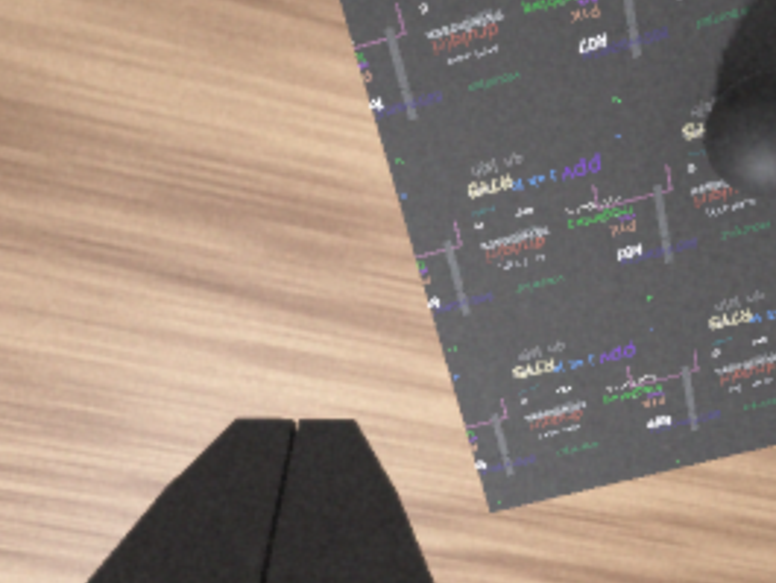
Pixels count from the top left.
1. In 3D, how far are the fingertips from the ball at (774, 133), in cm?
12.0
2. How far sideways must you move the gripper to be aligned with the book at (601, 19), in cm?
6.4 right
3. Along the gripper's forward direction, how far do the fingertips have left to the book at (601, 19), in cm?
9.6
4. Would the gripper have to move left or right to meet the spot at (185, 309)?
left
5. What's the approach distance from the fingertips to the spot at (185, 309), in cm?
12.0
6. Up or down, in the image from the gripper's camera, to point the fingers at the book at (601, 19)?
up
